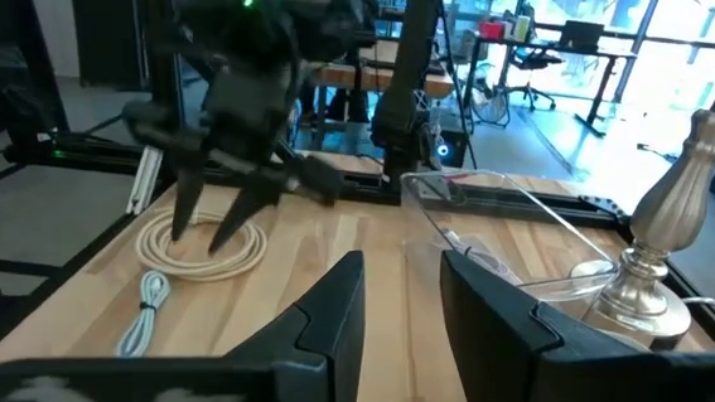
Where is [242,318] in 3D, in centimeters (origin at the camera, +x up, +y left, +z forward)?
(-12.0, 11.7, 42.3)

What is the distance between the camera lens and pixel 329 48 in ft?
1.309

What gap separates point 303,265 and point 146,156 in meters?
0.301

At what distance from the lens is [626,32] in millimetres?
4015

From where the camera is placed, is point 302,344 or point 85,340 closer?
point 302,344

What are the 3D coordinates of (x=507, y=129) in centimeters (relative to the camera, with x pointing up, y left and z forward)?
(66.7, -139.5, 376.4)

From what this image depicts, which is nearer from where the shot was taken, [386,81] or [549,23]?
[386,81]

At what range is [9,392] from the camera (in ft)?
0.120

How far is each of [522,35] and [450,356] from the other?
12.793 feet

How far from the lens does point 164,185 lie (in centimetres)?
65.2

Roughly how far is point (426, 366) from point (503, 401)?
339 mm

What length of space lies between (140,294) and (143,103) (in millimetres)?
201

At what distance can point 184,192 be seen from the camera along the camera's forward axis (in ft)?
1.103

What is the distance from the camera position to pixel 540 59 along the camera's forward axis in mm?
4033

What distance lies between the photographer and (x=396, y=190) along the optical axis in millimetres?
665

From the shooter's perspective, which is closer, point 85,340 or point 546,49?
point 85,340

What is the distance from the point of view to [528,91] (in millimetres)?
4326

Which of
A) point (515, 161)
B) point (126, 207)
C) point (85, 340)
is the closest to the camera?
point (85, 340)

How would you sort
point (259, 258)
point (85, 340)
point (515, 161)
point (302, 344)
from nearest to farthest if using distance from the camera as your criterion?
point (302, 344), point (85, 340), point (259, 258), point (515, 161)

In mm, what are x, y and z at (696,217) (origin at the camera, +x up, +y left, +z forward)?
(-16, -331, 385)

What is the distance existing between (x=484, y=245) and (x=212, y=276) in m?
0.363

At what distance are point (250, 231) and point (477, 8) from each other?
4053 millimetres

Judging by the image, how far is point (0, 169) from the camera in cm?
246.0
